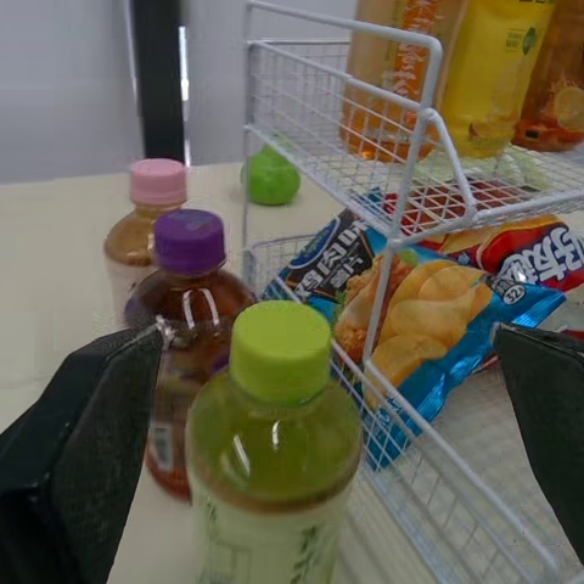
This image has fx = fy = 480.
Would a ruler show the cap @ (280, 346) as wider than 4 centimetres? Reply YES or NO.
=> NO
